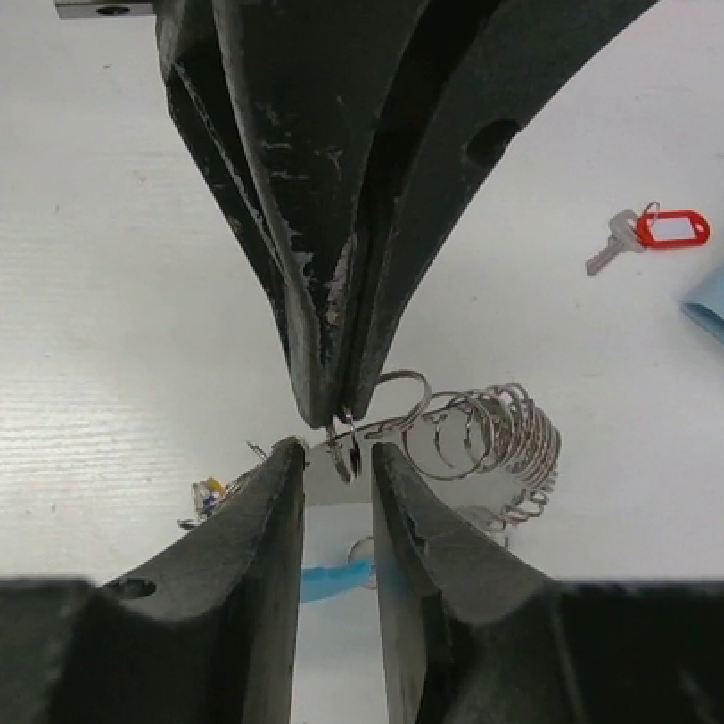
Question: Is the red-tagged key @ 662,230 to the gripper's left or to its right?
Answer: right

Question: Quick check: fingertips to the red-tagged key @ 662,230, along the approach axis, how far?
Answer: 22.9 centimeters

